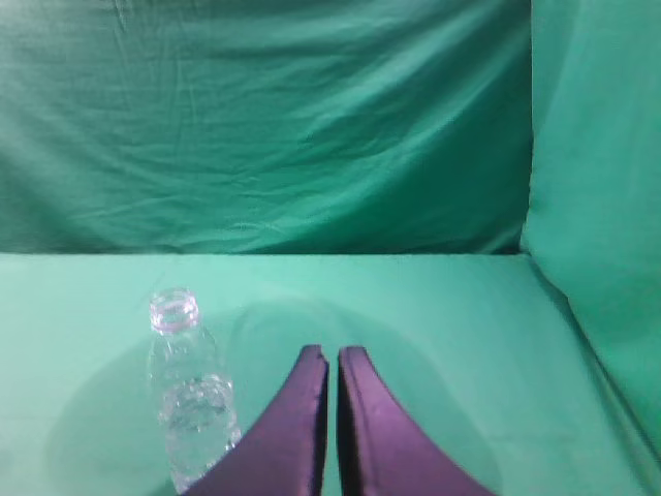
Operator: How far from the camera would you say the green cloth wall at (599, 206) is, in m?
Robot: The green cloth wall at (599, 206) appears at a camera distance of 0.483 metres.
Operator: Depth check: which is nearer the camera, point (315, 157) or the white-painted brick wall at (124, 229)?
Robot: I can't spot any white-painted brick wall.
